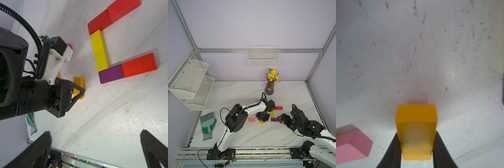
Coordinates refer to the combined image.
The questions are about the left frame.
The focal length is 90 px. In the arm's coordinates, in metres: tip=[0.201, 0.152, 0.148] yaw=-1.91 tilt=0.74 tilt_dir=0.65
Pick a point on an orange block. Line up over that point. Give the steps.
Orange block: pixel (78, 81)
Going straight down, the gripper lands at: (134, 102)
Offset right in the image: about -0.154 m
Offset up in the image: about 0.037 m
Image right, in the arm's axes = (cos(yaw), sin(yaw)) = (cos(-1.91), sin(-1.91)) = (-0.333, -0.943)
Image up, in the arm's axes = (-sin(yaw), cos(yaw)) = (0.943, -0.333)
Move = offset right * image right + offset up * image up = -0.154 * (-0.333, -0.943) + 0.037 * (0.943, -0.333) = (0.086, 0.133) m
New position = tip + move = (0.201, 0.152) + (0.086, 0.133) = (0.287, 0.285) m
Distance to move = sqrt(0.086^2 + 0.133^2) = 0.158 m
Lined up before the move (within 0.02 m)? 0.158 >= 0.02, so no
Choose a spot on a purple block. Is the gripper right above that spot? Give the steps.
Purple block: pixel (111, 74)
Going straight down, the gripper lands at: (134, 102)
Offset right in the image: about -0.047 m
Offset up in the image: about 0.056 m
Image right, in the arm's axes = (cos(yaw), sin(yaw)) = (cos(-1.91), sin(-1.91)) = (-0.333, -0.943)
Image up, in the arm's axes = (-sin(yaw), cos(yaw)) = (0.943, -0.333)
Move = offset right * image right + offset up * image up = -0.047 * (-0.333, -0.943) + 0.056 * (0.943, -0.333) = (0.068, 0.026) m
New position = tip + move = (0.201, 0.152) + (0.068, 0.026) = (0.269, 0.178) m
Distance to move = sqrt(0.068^2 + 0.026^2) = 0.073 m
Lined up (within 0.02 m)? 0.073 >= 0.02, so no
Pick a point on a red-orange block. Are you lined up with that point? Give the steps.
Red-orange block: pixel (139, 65)
Going straight down, the gripper lands at: (134, 102)
Offset right in the image: about 0.009 m
Offset up in the image: about 0.074 m
Image right, in the arm's axes = (cos(yaw), sin(yaw)) = (cos(-1.91), sin(-1.91)) = (-0.333, -0.943)
Image up, in the arm's axes = (-sin(yaw), cos(yaw)) = (0.943, -0.333)
Move = offset right * image right + offset up * image up = 0.009 * (-0.333, -0.943) + 0.074 * (0.943, -0.333) = (0.067, -0.033) m
New position = tip + move = (0.201, 0.152) + (0.067, -0.033) = (0.268, 0.119) m
Distance to move = sqrt(0.067^2 + (-0.033)^2) = 0.075 m
Lined up (within 0.02 m)? 0.075 >= 0.02, so no
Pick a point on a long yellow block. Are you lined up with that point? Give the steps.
Long yellow block: pixel (99, 51)
Going straight down, the gripper lands at: (134, 102)
Offset right in the image: about -0.080 m
Offset up in the image: about 0.110 m
Image right, in the arm's axes = (cos(yaw), sin(yaw)) = (cos(-1.91), sin(-1.91)) = (-0.333, -0.943)
Image up, in the arm's axes = (-sin(yaw), cos(yaw)) = (0.943, -0.333)
Move = offset right * image right + offset up * image up = -0.080 * (-0.333, -0.943) + 0.110 * (0.943, -0.333) = (0.130, 0.039) m
New position = tip + move = (0.201, 0.152) + (0.130, 0.039) = (0.331, 0.191) m
Distance to move = sqrt(0.130^2 + 0.039^2) = 0.136 m
Lined up (within 0.02 m)? 0.136 >= 0.02, so no
